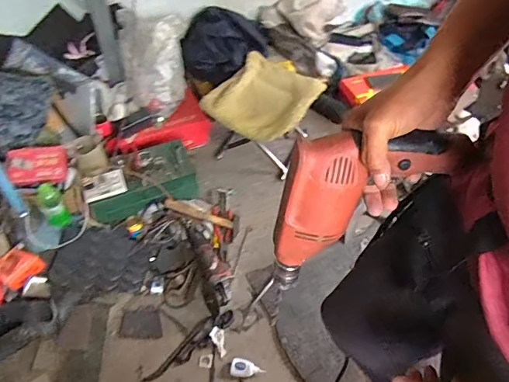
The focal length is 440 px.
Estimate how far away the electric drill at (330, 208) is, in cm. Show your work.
Edge pixels: (252, 302), (476, 148)
Actual size ~ 30.5 cm
Size in pixels = sqrt((476 - 252)**2 + (302 - 148)**2) = 272 px
Depth = focal length * actual size / size in pixels = 440 * 30.5 / 272 = 49.3 cm
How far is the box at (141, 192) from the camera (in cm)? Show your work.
Edge pixels: (89, 204), (196, 170)
Actual size ~ 35.7 cm
Size in pixels = sqrt((196 - 89)**2 + (204 - 170)**2) = 112 px
Depth = focal length * actual size / size in pixels = 440 * 35.7 / 112 = 140.3 cm
